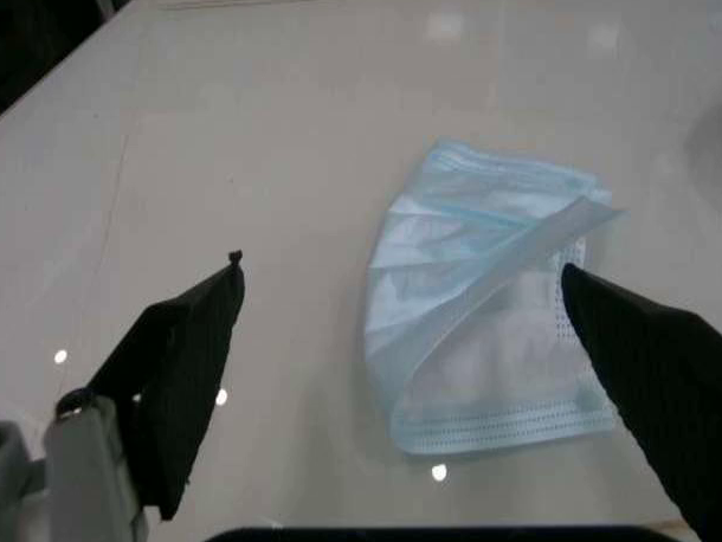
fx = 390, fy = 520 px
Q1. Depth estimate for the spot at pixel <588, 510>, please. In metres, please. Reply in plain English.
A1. It's about 0.126 metres away.

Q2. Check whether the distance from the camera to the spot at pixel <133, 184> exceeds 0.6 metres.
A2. no

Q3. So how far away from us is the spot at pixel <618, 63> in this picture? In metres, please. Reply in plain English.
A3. Around 0.238 metres.

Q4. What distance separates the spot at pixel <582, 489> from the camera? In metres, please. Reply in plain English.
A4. Around 0.129 metres.

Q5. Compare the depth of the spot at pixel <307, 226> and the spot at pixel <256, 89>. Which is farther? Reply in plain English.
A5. My answer is the spot at pixel <256, 89>.

